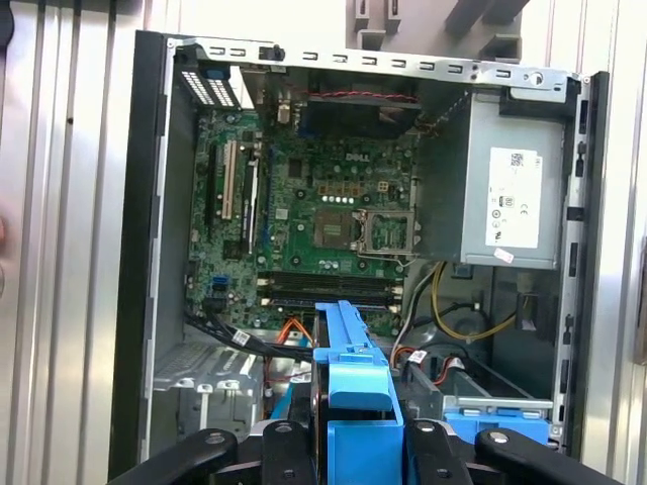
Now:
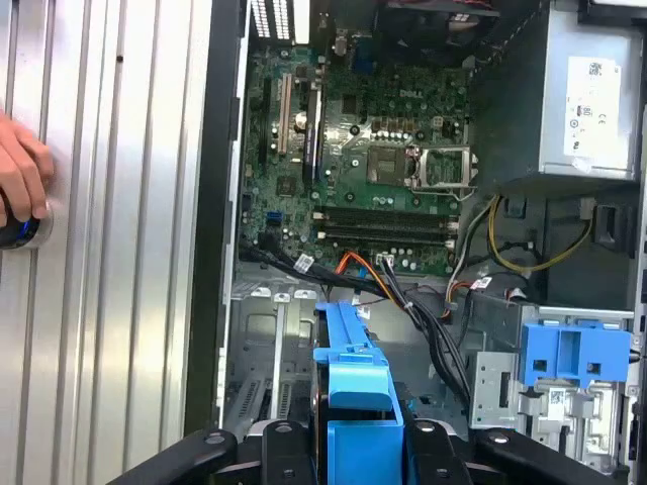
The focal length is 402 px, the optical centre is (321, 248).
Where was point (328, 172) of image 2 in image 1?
[273, 236]
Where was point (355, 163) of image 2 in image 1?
[300, 227]
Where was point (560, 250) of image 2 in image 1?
[503, 315]
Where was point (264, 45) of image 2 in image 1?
[210, 111]
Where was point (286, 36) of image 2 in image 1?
[230, 104]
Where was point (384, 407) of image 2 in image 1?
on the gripper
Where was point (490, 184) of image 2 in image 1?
[430, 255]
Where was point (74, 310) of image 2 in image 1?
[25, 371]
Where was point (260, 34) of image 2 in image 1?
[204, 102]
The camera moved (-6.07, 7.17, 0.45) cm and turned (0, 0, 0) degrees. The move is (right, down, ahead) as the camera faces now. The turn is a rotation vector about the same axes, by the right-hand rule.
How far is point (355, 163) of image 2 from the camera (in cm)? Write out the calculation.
Same point in image 1: (300, 227)
Lens distortion: small
Without the rotation = (300, 227) rotated by (0, 0, 0) degrees = (300, 227)
Disparity in y = 227 − 163 = 64 px
Pixels from centre = 227 − 248 = -21 px
Depth = (focal length × move down − pixels from centre × move ahead) / disparity = (402 × 7.17 − (-21) × 0.45) / 64 = (2882.34 − (-9.45)) / 64 = 2891.79 / 64 = 45.2 cm
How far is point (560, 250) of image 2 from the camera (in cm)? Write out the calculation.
Same point in image 1: (503, 315)
Lens distortion: small
Without the rotation = (503, 315) rotated by (0, 0, 0) degrees = (503, 315)
Disparity in y = 315 − 250 = 65 px
Pixels from centre = 315 − 248 = 67 px
Depth = (focal length × move down − pixels from centre × move ahead) / disparity = (402 × 7.17 − 67 × 0.45) / 65 = (2882.34 − 30.15) / 65 = 2852.19 / 65 = 43.9 cm
